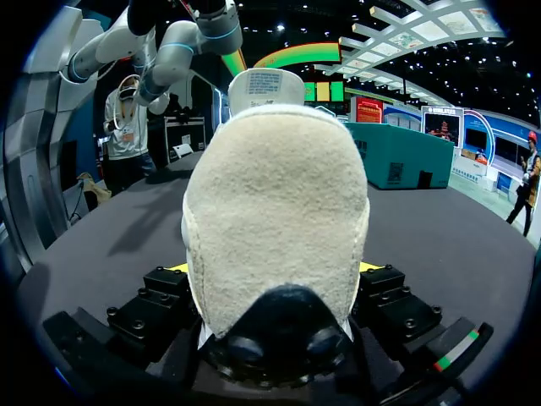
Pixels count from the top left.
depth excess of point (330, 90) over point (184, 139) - 417cm
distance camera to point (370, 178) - 38cm
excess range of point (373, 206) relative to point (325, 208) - 21cm
